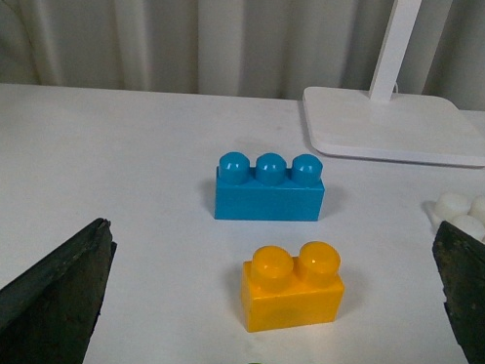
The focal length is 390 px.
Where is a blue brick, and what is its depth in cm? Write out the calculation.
Location: (268, 190)
Edge pixels: (215, 185), (324, 188)
Size in the image = sqrt((324 - 215)^2 + (188 - 185)^2) = 109 px
Physical size ≈ 9.5 cm
Distance = focal length * physical size / size in the image = 390 * 9.5 / 109 = 34.0 cm
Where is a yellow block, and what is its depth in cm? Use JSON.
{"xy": [286, 292], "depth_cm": 24.8}
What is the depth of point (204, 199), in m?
0.38
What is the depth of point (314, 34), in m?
0.59
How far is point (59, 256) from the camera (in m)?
0.08
